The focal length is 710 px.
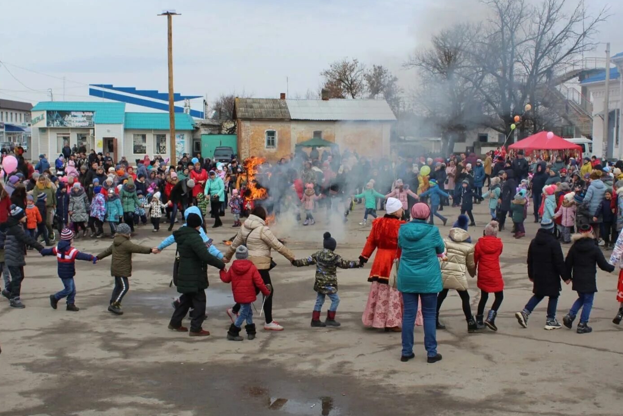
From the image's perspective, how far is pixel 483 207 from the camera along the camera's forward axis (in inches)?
949

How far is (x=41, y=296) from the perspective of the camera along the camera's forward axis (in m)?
11.3

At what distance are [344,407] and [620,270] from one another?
14.4 feet

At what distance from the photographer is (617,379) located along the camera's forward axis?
6.92 metres

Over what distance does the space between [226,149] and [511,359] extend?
39.1 meters

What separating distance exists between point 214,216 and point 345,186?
3.89m

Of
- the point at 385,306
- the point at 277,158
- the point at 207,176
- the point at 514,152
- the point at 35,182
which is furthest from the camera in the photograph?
the point at 277,158

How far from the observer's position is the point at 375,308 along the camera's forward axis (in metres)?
9.00

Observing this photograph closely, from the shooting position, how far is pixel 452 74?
19518 millimetres

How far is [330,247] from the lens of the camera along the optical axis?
911 cm

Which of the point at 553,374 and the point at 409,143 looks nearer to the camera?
the point at 553,374

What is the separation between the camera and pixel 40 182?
1651 centimetres

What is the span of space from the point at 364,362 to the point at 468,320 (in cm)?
188

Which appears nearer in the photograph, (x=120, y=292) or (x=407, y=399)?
(x=407, y=399)

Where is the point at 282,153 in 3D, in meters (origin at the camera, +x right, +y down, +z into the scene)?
(-1.80, -3.35, 43.76)

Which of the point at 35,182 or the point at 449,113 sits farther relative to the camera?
the point at 449,113

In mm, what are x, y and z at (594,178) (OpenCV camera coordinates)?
(6206, -654, 15376)

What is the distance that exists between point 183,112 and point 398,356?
50.7 meters

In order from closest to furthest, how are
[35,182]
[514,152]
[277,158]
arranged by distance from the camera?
[35,182] < [514,152] < [277,158]

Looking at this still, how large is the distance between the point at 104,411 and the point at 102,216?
11751 millimetres

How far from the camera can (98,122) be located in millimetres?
50249

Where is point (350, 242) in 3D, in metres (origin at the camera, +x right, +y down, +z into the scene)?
(0.93, 0.82, 16.80)

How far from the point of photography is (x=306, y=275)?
42.5ft
